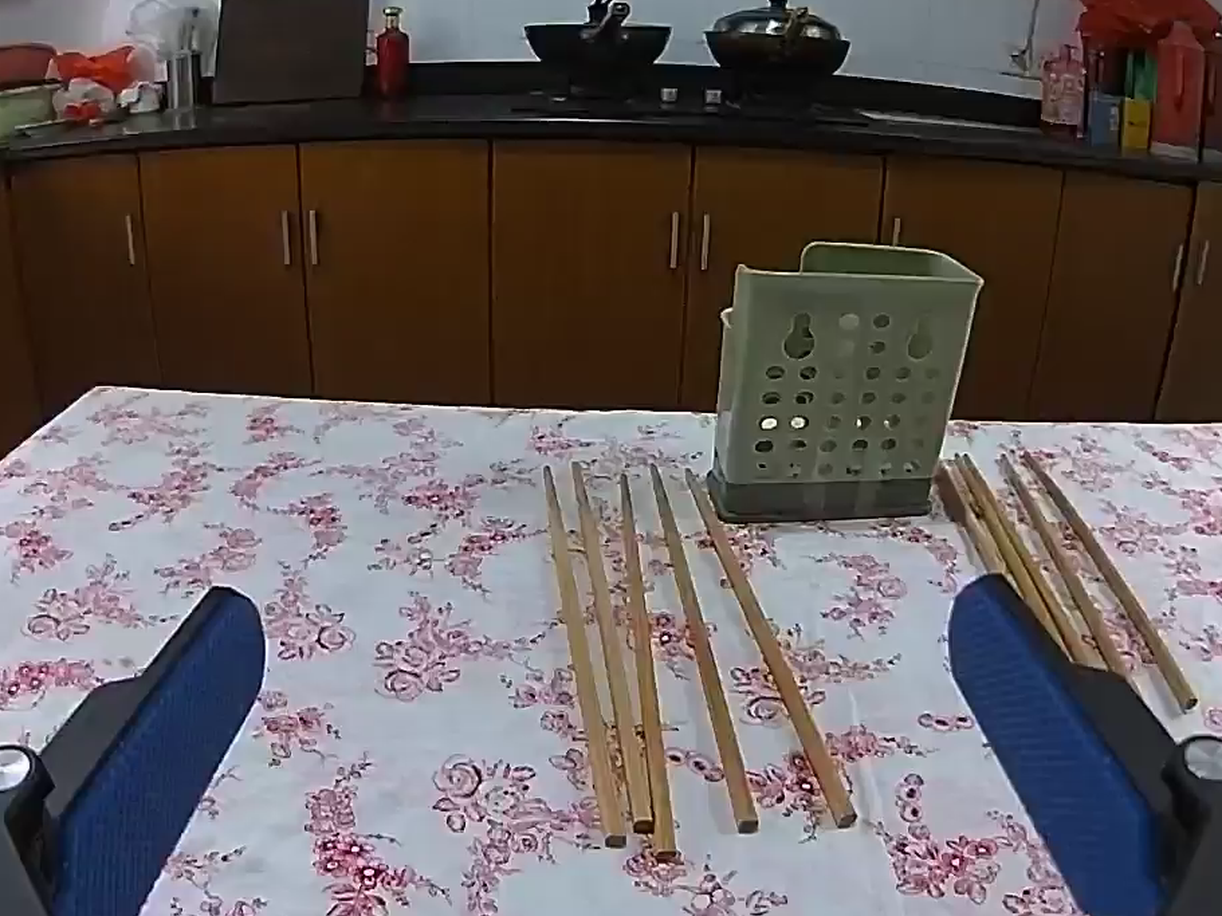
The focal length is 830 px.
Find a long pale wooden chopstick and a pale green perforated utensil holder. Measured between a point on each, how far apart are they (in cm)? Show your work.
Long pale wooden chopstick: pixel (726, 555), depth ~ 41.2 cm
Pale green perforated utensil holder: pixel (845, 356), depth ~ 41.9 cm
Gap across the image ~ 12.0 cm
Depth gap = 41.9 - 41.2 = 0.7 cm
Straight-line distance = sqrt(gap across the image**2 + depth gap**2) = sqrt(12.0**2 + 0.7**2) = 12.0 cm
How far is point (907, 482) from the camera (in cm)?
45.3
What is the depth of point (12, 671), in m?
0.28
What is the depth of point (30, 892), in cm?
4.7
